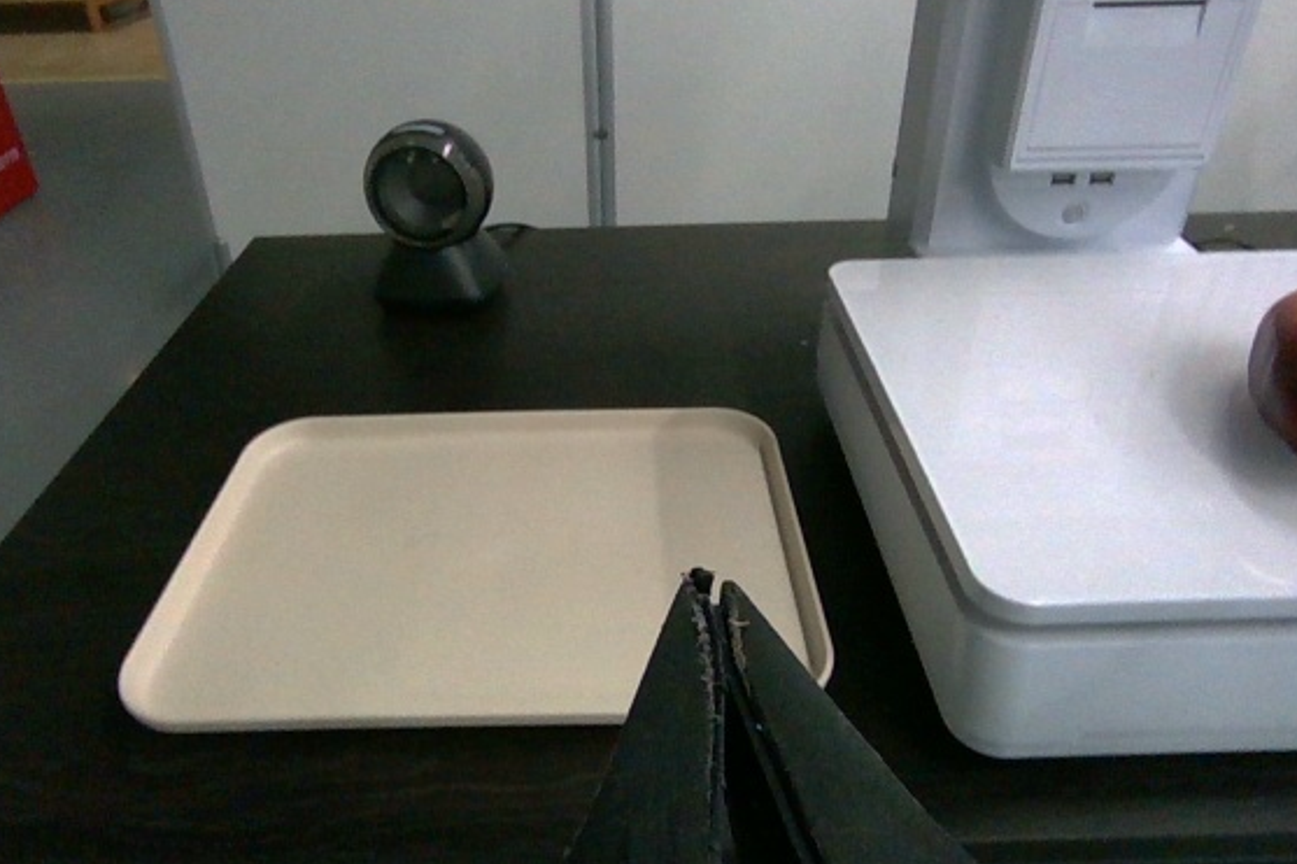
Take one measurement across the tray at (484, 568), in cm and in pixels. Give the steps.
True size ≈ 30.4 cm
Edges: (173, 574), (806, 563)
Apparent size = √((806 - 173)² + (574 - 563)²) = 633 px
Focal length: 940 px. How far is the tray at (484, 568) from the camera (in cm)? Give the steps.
Depth = focal length × true size / apparent size = 940 × 30.4 / 633 = 45.1 cm
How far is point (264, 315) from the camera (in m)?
0.705
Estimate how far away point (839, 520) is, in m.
0.483
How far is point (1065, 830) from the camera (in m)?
0.338
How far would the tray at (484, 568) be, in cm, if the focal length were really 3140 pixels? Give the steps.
Depth = focal length × true size / apparent size = 3140 × 30.4 / 633 = 150.8 cm
